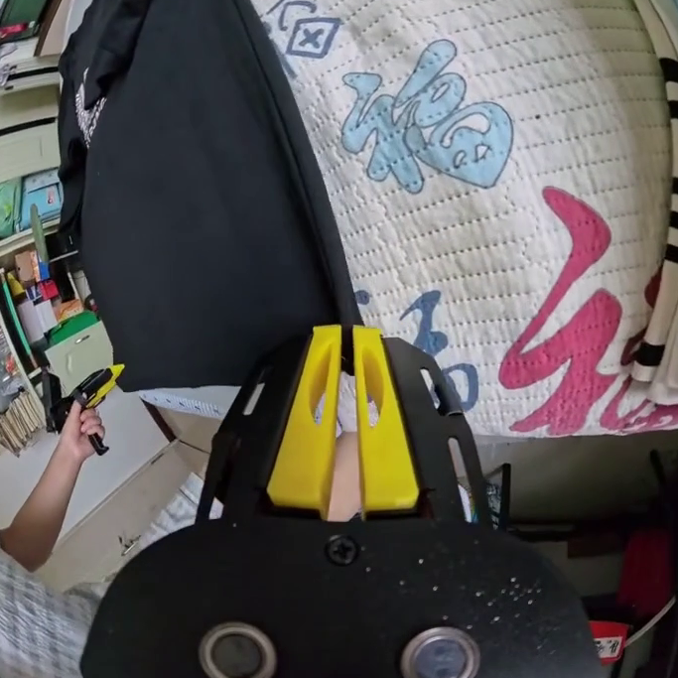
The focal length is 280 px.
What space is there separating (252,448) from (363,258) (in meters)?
0.148

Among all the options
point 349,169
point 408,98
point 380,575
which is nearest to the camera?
point 380,575

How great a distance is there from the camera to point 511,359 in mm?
164

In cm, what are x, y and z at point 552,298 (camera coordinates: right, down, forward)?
(12.3, -2.4, 13.2)

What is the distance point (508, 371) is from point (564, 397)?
0.166ft

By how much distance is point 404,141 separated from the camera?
0.130 metres

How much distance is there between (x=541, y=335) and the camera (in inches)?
5.74

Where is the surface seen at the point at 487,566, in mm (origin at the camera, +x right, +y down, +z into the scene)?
(29, 45, 39)

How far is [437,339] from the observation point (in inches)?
7.29

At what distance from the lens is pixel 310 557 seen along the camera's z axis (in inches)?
1.72

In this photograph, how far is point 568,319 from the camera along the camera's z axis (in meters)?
0.134

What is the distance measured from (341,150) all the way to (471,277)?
11.1 centimetres

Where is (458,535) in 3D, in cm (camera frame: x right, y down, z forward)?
(2.4, 4.0, 4.6)

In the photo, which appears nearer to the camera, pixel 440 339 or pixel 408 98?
pixel 408 98

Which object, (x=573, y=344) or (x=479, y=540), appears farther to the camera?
(x=573, y=344)

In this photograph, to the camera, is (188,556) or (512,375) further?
(512,375)

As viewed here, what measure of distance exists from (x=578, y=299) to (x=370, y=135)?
155 millimetres

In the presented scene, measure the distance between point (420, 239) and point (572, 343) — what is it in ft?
0.386

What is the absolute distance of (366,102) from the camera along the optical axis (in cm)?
12.8

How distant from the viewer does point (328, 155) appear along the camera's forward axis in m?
0.159

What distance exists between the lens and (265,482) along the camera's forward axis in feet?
0.207

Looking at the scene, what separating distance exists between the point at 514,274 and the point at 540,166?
6.1cm

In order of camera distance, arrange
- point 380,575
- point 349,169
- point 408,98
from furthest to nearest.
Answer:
1. point 349,169
2. point 408,98
3. point 380,575
